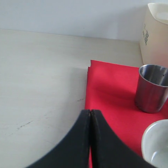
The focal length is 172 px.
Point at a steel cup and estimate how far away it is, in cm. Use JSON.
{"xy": [155, 87], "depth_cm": 31.3}
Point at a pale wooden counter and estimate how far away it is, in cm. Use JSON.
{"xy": [31, 70], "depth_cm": 46.9}
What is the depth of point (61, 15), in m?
0.632
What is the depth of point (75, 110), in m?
0.364
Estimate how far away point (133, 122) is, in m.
0.339
